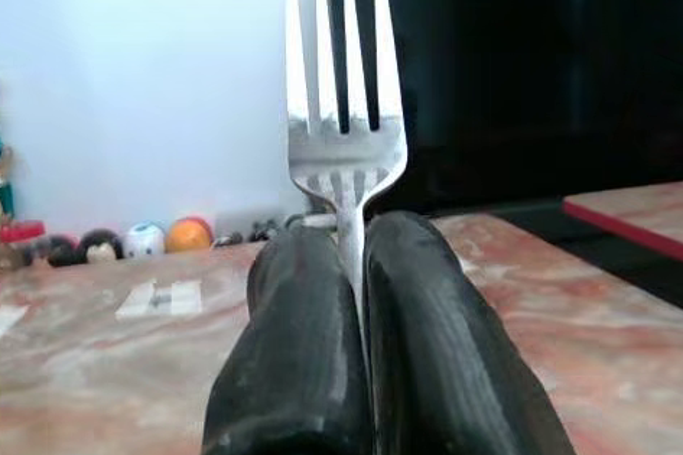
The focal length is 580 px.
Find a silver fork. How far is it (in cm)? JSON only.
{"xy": [347, 168], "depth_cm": 10.9}
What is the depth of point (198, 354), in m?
0.508
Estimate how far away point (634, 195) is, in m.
0.821
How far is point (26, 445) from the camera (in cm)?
40.2
